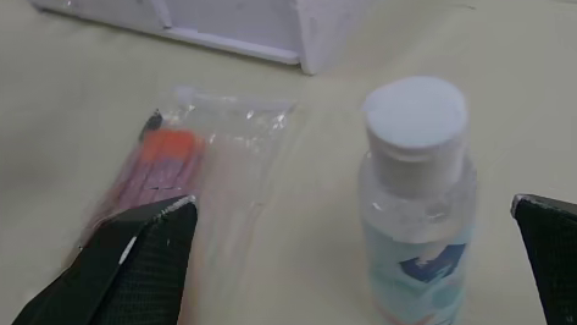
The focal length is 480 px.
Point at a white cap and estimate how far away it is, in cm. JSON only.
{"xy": [416, 115], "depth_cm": 10.4}
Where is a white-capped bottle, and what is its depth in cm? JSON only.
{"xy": [419, 178], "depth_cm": 10.8}
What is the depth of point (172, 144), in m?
0.253
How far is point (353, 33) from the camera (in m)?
0.310
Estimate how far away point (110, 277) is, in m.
0.065
